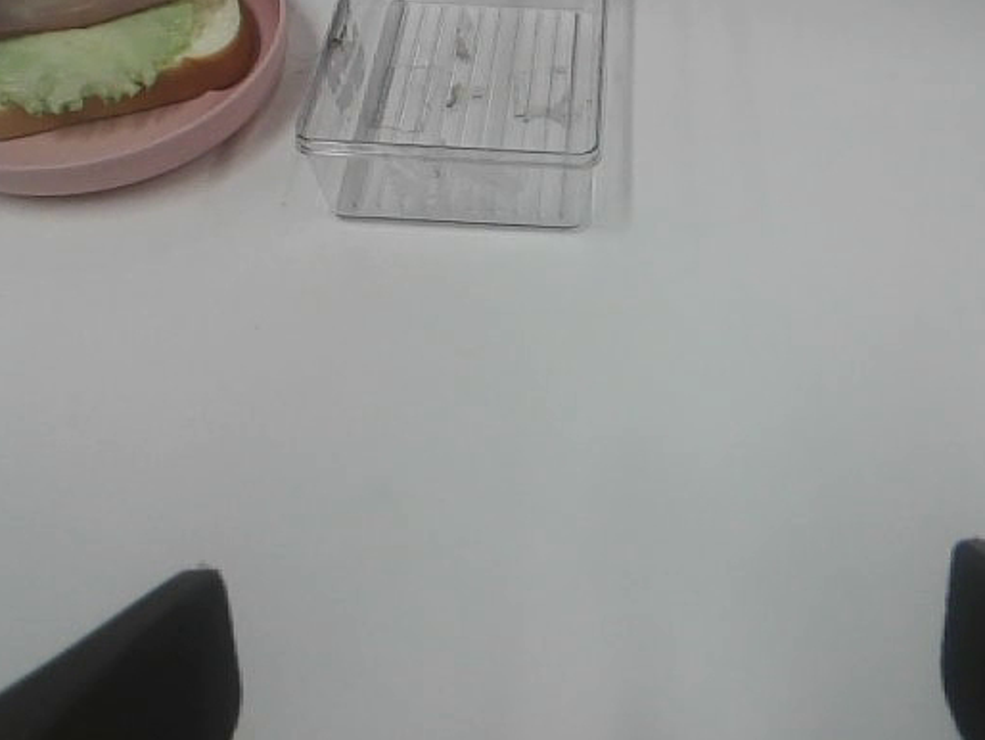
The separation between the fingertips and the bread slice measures 44.9 cm.
